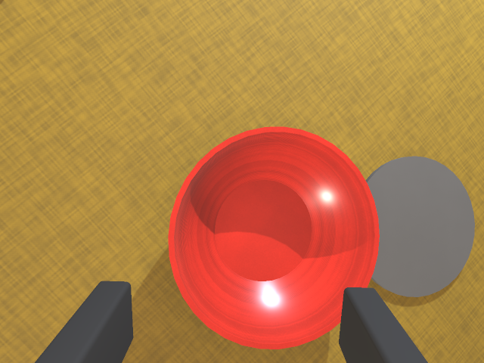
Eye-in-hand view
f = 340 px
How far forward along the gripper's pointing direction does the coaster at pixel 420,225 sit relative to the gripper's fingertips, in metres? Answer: 0.147 m
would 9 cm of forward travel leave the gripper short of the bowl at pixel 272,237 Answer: yes
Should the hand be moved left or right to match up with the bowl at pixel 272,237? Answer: right
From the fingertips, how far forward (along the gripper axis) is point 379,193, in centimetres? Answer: 14.5 cm
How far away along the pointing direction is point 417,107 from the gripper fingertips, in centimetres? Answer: 17.3 cm
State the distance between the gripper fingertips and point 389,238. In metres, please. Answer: 0.178 m
